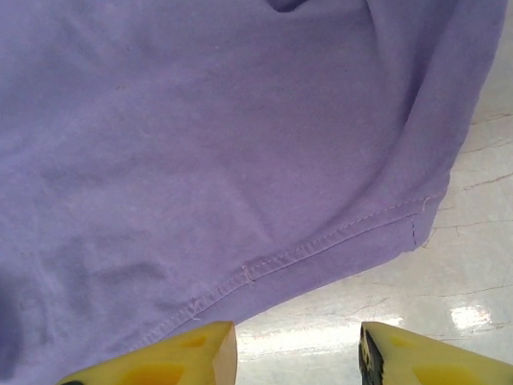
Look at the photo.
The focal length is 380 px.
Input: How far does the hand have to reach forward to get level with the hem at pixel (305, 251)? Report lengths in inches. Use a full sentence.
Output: Along the gripper's pointing direction, the hem at pixel (305, 251) lies ahead of the fingertips by 3.4 in.
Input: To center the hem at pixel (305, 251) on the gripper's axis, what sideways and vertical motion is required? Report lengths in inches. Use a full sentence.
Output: In the tool frame, pointing the fingers straight at the hem at pixel (305, 251) calls for a shift of 0.2 in right and 1.2 in down.
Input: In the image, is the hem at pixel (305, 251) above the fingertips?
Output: Yes.
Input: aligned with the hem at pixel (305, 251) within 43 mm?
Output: yes
